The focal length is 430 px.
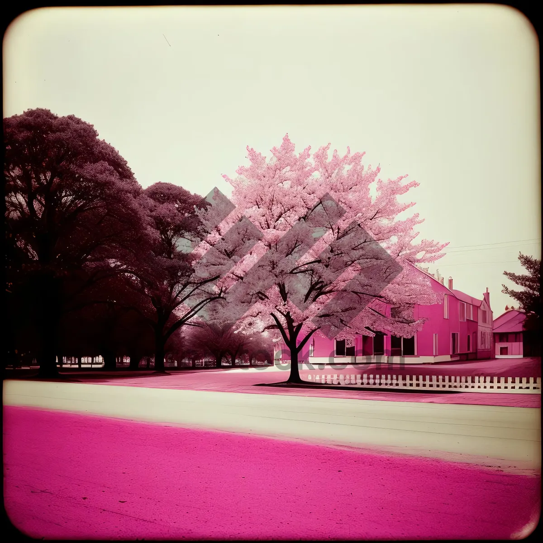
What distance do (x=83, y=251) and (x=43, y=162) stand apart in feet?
7.61

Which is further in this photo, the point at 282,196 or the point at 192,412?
the point at 282,196

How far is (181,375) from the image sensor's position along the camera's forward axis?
12.3m

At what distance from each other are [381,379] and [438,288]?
317 centimetres

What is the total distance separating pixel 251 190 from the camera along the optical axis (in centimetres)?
1143

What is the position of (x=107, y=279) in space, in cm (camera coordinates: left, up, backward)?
(423, -20, -1109)

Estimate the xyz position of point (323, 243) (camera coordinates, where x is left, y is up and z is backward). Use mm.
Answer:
(-1346, 735, -11180)

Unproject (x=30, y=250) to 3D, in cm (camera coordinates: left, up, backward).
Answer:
(582, 50, -1038)

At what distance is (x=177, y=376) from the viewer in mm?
12086

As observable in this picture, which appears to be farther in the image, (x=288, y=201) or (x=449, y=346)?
(x=449, y=346)

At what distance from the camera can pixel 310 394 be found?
10180 mm

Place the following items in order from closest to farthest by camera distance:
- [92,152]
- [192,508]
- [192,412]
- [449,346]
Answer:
[192,508] < [192,412] < [92,152] < [449,346]

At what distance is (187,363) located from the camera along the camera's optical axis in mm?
13086

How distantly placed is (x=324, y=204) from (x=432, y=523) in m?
8.72

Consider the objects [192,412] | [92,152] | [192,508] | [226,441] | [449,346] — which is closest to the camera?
[192,508]

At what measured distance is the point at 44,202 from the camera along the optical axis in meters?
10.7

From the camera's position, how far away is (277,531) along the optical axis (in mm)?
3754

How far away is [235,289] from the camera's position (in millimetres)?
11359

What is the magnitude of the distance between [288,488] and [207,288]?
291 inches

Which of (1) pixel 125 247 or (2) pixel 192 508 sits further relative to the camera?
(1) pixel 125 247

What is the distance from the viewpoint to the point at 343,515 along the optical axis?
377cm

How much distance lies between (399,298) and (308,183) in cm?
393

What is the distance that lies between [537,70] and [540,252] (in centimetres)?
202
